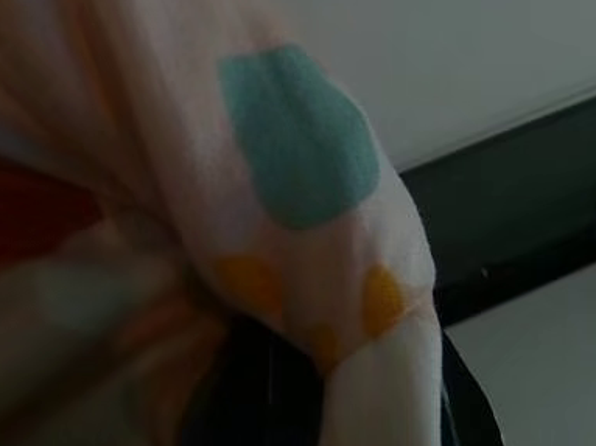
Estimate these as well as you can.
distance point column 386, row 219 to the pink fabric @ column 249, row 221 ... 1.6 cm
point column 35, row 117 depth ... 8.4 cm
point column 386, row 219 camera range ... 7.0 cm
